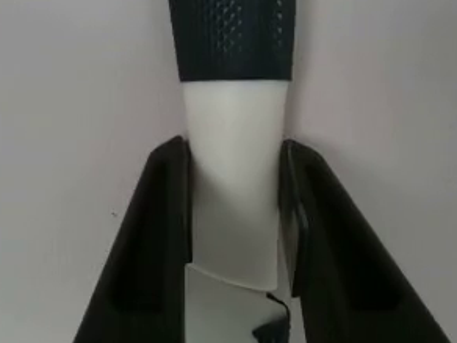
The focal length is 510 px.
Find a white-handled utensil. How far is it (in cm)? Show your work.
Position in the image: (230, 46)
Edge pixels: (184, 91), (289, 84)
Apparent size = √((289 − 184)² + (91 − 84)²) = 105 px
True size ≈ 2.4 cm
Depth = focal length × true size / apparent size = 510 × 2.4 / 105 = 11.7 cm
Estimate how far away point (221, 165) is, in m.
0.117
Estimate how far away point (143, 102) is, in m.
0.129
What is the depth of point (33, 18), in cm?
12.6
